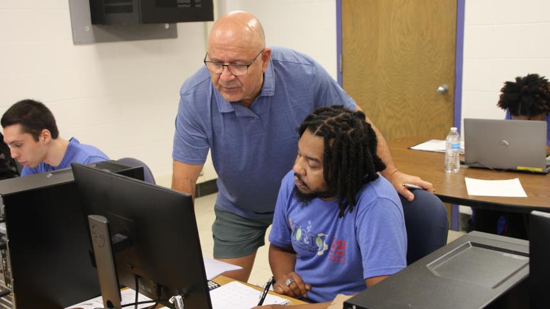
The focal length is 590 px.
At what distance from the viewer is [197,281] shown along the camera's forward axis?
1187 millimetres

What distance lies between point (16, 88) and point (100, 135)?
69 centimetres

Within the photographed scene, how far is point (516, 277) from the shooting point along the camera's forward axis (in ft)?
2.89

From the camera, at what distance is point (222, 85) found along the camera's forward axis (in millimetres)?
1841

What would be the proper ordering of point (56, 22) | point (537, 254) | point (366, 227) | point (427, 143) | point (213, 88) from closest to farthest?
point (537, 254) → point (366, 227) → point (213, 88) → point (427, 143) → point (56, 22)

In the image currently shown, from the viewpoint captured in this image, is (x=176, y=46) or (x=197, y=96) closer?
(x=197, y=96)

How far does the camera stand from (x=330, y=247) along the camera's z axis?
1.68 metres

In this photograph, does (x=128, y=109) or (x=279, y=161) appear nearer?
(x=279, y=161)

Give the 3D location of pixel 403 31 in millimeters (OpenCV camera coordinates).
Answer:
(880, -849, 4062)

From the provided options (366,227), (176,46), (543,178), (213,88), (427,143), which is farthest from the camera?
(176,46)

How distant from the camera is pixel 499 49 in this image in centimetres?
361

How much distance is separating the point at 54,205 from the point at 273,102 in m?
0.85

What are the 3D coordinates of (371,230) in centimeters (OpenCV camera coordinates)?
(25, 20, 156)

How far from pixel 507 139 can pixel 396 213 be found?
1.30 m

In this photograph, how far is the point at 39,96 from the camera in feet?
12.7

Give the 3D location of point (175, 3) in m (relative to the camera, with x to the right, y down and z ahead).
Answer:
(-0.69, -1.04, 4.08)

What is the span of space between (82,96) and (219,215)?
2.19 metres

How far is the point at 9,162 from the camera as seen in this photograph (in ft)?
9.91

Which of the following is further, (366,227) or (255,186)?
(255,186)

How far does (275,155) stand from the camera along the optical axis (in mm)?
2129

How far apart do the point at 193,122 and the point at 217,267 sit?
21.5 inches

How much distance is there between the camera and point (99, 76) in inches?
165

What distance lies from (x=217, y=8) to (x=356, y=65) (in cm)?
130
